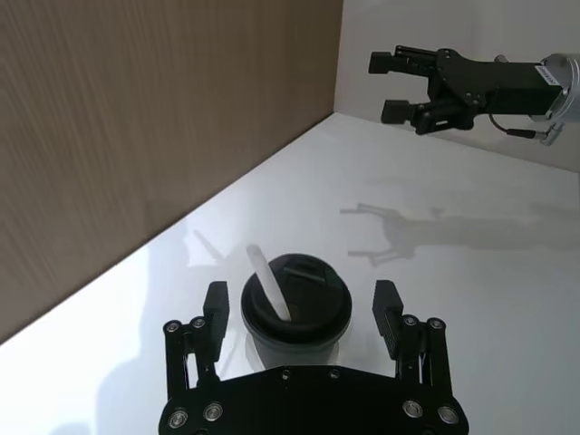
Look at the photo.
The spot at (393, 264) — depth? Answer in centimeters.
46.7 centimeters.

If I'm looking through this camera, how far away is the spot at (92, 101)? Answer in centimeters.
33.9 centimeters.

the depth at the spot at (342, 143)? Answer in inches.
29.3 inches.

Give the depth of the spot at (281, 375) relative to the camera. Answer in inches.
5.4 inches.

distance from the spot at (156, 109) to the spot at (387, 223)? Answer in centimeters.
35.2 centimeters.

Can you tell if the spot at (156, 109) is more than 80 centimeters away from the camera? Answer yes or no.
No.

